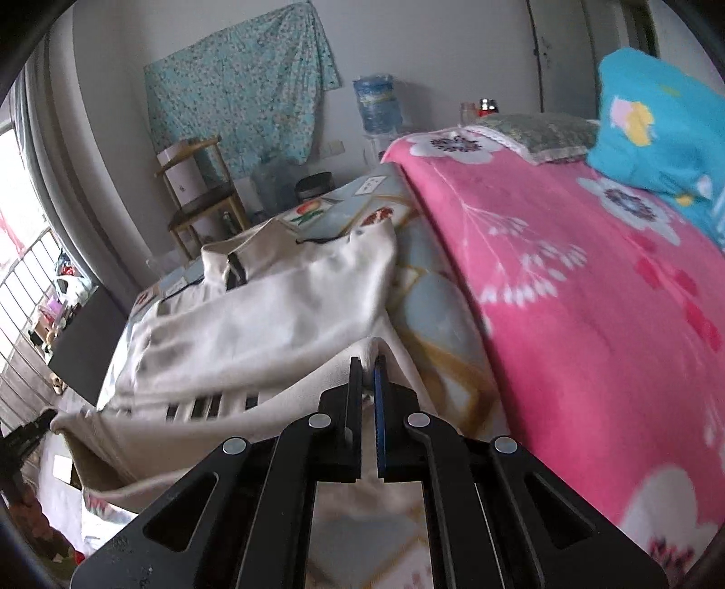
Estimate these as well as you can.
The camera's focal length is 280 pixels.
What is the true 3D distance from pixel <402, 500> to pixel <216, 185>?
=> 1.966 meters
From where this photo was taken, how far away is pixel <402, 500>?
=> 0.155 meters
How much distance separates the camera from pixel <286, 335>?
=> 0.285 meters
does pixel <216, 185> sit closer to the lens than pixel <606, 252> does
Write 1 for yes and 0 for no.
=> 0
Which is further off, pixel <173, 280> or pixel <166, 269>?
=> Pixel <166, 269>
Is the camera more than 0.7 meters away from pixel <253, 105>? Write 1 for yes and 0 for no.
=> 1
